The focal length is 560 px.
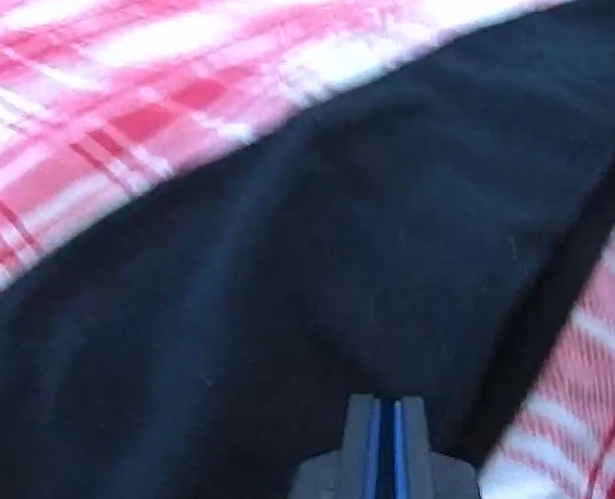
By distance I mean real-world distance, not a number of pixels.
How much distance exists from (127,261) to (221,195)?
0.046 metres

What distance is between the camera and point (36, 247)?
20.4cm

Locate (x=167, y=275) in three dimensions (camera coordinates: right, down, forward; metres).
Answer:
(-0.046, 0.008, 0.181)

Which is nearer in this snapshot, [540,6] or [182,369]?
[182,369]

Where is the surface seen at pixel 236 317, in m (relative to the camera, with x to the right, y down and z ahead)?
(-0.022, 0.021, 0.170)

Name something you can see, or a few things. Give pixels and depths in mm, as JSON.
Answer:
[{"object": "pants", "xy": [149, 341], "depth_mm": 163}]

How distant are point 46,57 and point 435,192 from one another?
11.80 inches

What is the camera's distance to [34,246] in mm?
204

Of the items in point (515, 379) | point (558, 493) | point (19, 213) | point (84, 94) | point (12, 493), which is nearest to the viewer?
point (12, 493)

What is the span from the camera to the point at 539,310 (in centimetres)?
18.2

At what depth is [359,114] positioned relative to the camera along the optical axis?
0.792ft

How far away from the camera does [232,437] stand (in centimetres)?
14.4

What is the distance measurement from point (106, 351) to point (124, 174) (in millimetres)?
104

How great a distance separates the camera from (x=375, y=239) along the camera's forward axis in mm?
192

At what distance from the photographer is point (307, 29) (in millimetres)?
362

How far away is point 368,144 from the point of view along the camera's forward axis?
0.227m

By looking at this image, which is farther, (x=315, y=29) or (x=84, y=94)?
(x=315, y=29)

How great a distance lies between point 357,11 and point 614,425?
0.339m
